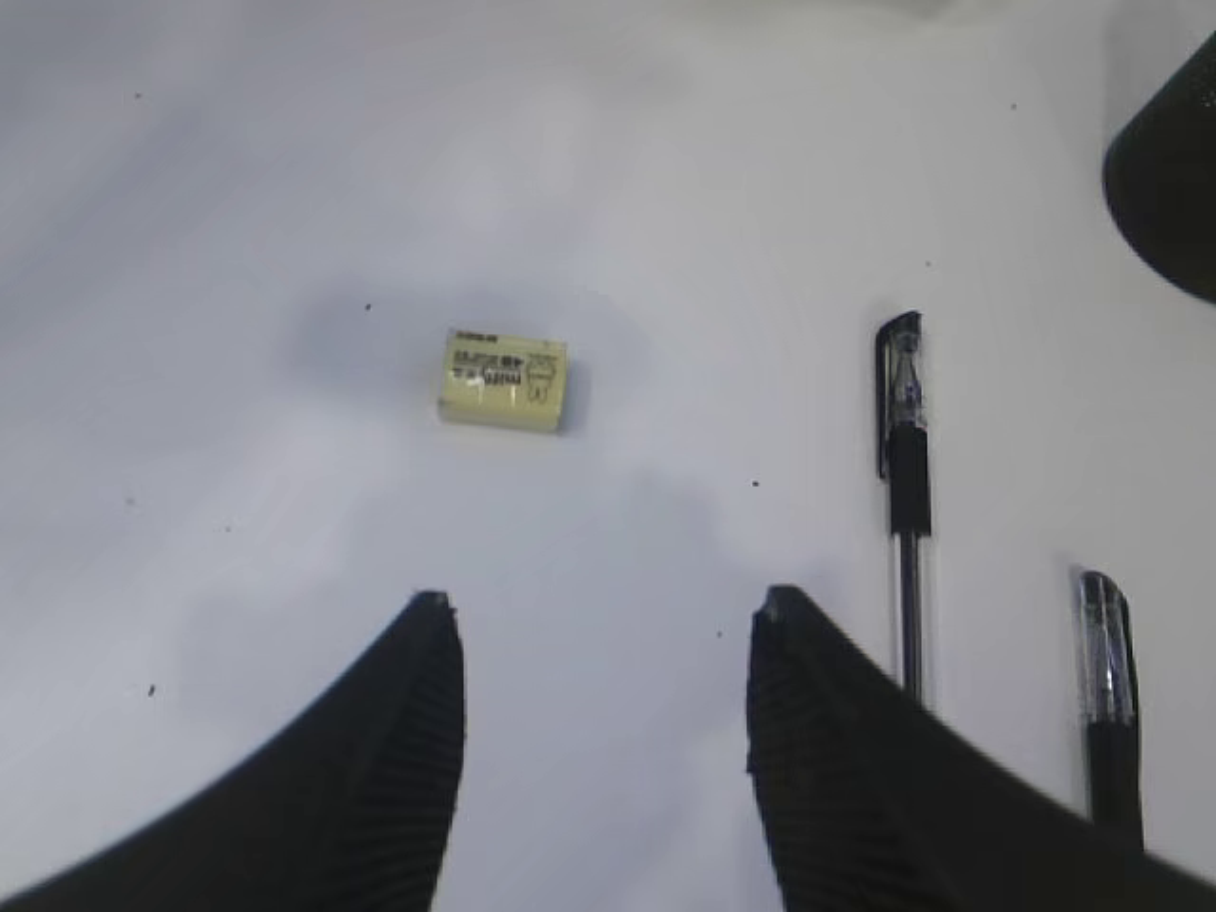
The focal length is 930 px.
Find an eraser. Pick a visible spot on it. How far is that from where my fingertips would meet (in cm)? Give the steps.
Where the fingertips would meet: at (602, 615), depth ≈ 12.1 cm
Eraser: at (504, 380), depth ≈ 24.2 cm
Forward = object depth - fingertip depth = 24.2 - 12.1 = 12.1 cm
Right of the fingertips ≈ -2.7 cm
Down from the fingertips ≈ -3.6 cm
Total distance = √(forward² + right² + down²) = √(12.1² + (-2.7)² + (-3.6)²) = 12.9 cm
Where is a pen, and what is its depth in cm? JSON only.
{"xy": [1108, 664], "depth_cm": 24.4}
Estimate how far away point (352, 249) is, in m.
0.26
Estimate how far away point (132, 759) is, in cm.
20.5
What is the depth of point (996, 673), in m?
0.24
